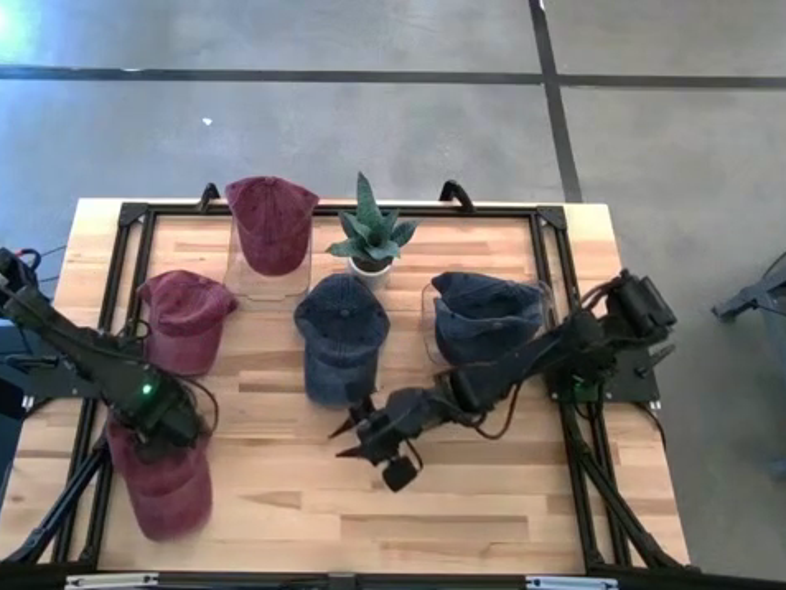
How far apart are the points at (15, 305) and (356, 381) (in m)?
0.485
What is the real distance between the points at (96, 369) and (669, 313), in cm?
74.8
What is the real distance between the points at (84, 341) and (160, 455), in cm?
26.6
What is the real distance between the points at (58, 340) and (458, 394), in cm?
55.6
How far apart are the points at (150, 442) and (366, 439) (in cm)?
36.4
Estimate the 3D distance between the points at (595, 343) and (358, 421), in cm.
36.6
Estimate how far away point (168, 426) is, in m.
0.788
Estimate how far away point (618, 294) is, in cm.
68.8
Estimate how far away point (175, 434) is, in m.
0.790
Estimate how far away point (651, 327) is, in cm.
65.9
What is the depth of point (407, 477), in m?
0.826
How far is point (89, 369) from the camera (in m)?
0.698
